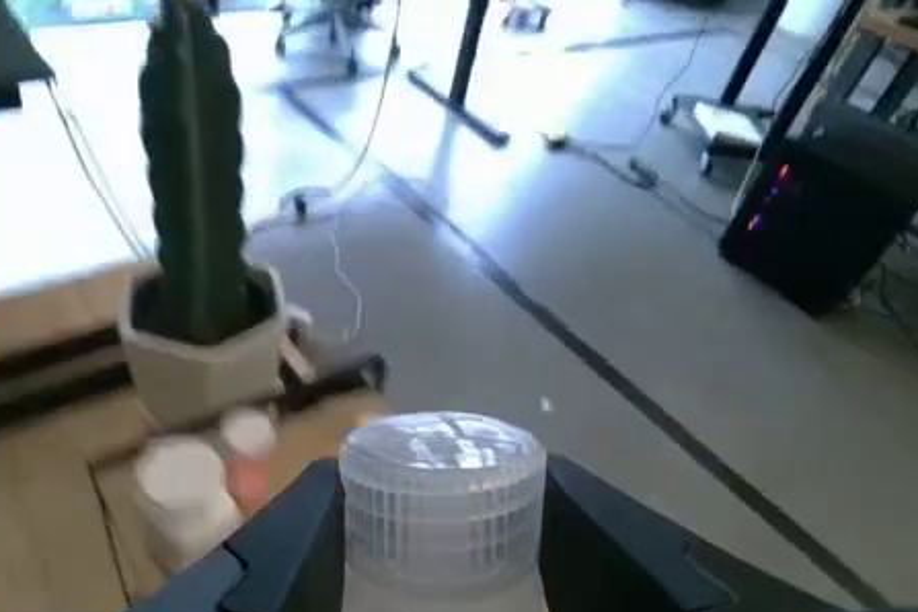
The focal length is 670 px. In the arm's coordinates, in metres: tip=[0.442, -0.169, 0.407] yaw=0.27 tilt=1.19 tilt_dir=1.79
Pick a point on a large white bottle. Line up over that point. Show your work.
Large white bottle: at (442, 471)
Where the gripper would land: (444, 484)
Error right in the picture: about -0.003 m
Error up in the picture: about -0.008 m
Picture right, in the arm's axes = (cos(yaw), sin(yaw)) = (cos(0.27), sin(0.27)) = (0.964, 0.267)
Picture up, in the arm's axes = (-sin(yaw), cos(yaw)) = (-0.267, 0.964)
Move = error right * picture right + error up * picture up = -0.003 * (0.964, 0.267) + (-0.008) * (-0.267, 0.964) = (-0.001, -0.009) m
Target = tip + move = (0.442, -0.169) + (-0.001, -0.009) = (0.441, -0.178) m
Length of the move = sqrt((-0.001)^2 + (-0.009)^2) = 0.009 m
Lined up before the move (within 0.02 m)? 0.009 < 0.02, so yes
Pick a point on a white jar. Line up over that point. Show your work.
White jar: at (183, 500)
Where the gripper would land: (444, 484)
Error right in the picture: about -0.080 m
Error up in the picture: about 0.119 m (measured parallel to the ground, though from here the point appears below the landing spot)
Picture right, in the arm's axes = (cos(yaw), sin(yaw)) = (cos(0.27), sin(0.27)) = (0.964, 0.267)
Picture up, in the arm's axes = (-sin(yaw), cos(yaw)) = (-0.267, 0.964)
Move = error right * picture right + error up * picture up = -0.080 * (0.964, 0.267) + 0.119 * (-0.267, 0.964) = (-0.109, 0.093) m
Target = tip + move = (0.442, -0.169) + (-0.109, 0.093) = (0.333, -0.076) m
Length of the move = sqrt((-0.109)^2 + 0.093^2) = 0.143 m
Lined up before the move (within 0.02 m)? 0.143 >= 0.02, so no
